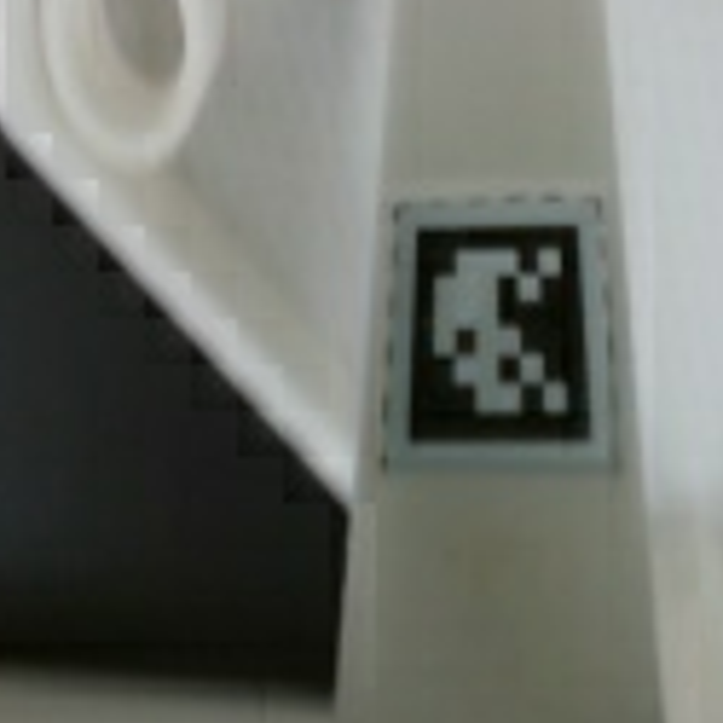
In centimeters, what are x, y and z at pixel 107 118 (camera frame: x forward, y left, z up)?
(20.4, 5.5, 3.0)

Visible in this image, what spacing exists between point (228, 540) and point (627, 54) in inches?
5.03

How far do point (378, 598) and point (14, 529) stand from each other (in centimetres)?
20.0

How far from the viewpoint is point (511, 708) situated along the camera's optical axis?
0.078 meters

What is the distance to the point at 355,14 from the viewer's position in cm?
21.8

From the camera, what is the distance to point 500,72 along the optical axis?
108mm

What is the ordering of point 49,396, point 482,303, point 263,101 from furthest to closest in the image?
point 49,396
point 263,101
point 482,303

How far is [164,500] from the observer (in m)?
0.253

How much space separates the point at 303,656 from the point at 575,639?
7.39 inches

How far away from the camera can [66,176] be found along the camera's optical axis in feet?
0.676

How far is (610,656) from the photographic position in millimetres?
79

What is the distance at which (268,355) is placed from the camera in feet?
0.747

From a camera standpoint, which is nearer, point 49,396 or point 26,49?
point 26,49

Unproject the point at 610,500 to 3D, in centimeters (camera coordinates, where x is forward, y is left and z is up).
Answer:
(8.4, -2.3, -0.7)

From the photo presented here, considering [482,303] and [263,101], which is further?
[263,101]

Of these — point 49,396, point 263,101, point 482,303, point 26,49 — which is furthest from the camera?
point 49,396

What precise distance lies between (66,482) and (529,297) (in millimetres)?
189

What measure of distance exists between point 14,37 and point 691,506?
0.577ft

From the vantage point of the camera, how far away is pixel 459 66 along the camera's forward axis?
0.108 metres

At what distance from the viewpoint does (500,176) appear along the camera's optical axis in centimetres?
10.1

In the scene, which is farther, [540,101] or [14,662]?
[14,662]

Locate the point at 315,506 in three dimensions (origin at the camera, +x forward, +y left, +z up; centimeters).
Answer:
(25.1, 1.3, -2.2)

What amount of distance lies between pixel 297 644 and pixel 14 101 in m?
0.112
